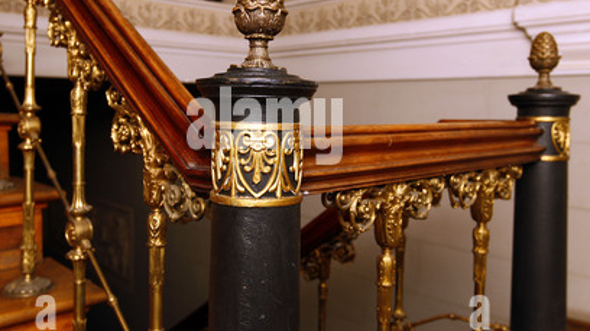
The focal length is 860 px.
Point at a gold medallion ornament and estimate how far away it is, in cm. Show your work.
Position in the image: (258, 164)
Endpoints: (211, 169), (301, 159)
Apparent size = sqrt((301 - 211)^2 + (169 - 159)^2) = 91 px
Physical size ≈ 14.7 cm
Distance = focal length * physical size / apparent size = 860 * 14.7 / 91 = 138.9 cm
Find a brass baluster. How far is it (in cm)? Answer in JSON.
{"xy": [29, 133], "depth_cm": 210.7}
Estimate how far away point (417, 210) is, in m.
1.811
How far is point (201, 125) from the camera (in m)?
1.479
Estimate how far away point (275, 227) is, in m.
1.404
